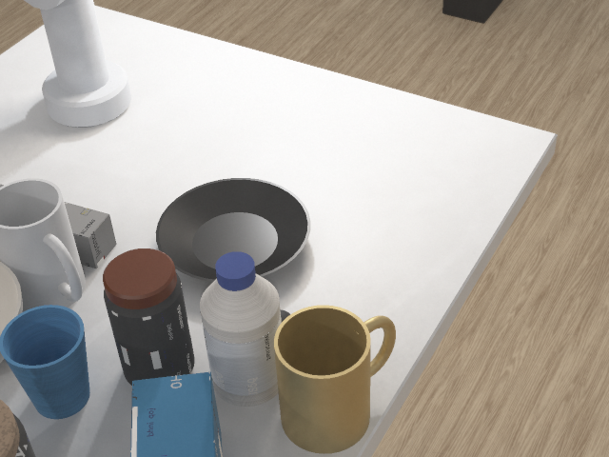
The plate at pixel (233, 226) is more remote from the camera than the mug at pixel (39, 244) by 128mm.
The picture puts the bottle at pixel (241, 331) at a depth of 737mm.
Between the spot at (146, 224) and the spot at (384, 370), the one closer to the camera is the spot at (384, 370).
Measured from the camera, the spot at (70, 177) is 1035mm away.
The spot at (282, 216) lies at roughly 959mm from the camera.
